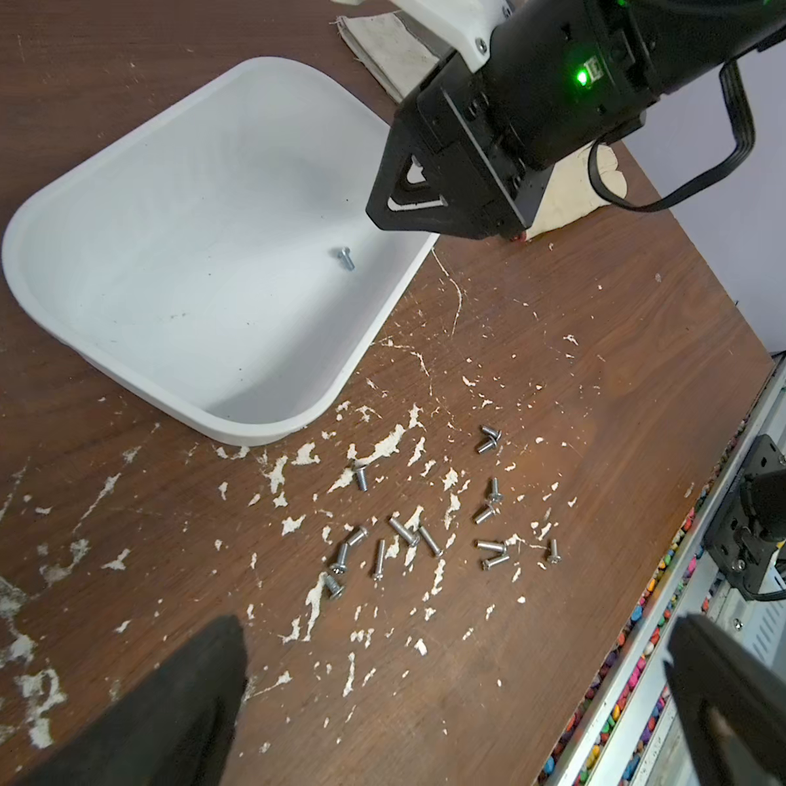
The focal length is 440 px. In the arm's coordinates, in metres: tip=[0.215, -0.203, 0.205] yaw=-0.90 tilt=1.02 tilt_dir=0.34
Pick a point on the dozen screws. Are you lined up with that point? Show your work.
Dozen screws: pixel (401, 529)
Going straight down, the gripper lands at: (297, 630)
Offset right in the image ≈ 0.056 m
Offset up in the image ≈ 0.055 m
Image right, in the arm's axes = (cos(yaw), sin(yaw)) = (cos(-0.90), sin(-0.90)) = (0.622, -0.783)
Image up, in the arm's axes = (-sin(yaw), cos(yaw)) = (0.783, 0.622)
Move = offset right × image right + offset up × image up = 0.056 × (0.622, -0.783) + 0.055 × (0.783, 0.622) = (0.078, -0.010) m
Target = tip + move = (0.215, -0.203) + (0.078, -0.010) = (0.293, -0.213) m
Distance to move = √(0.078² + (-0.010)²) = 0.079 m
Lined up (within 0.02 m)? 0.079 ≥ 0.02, so no
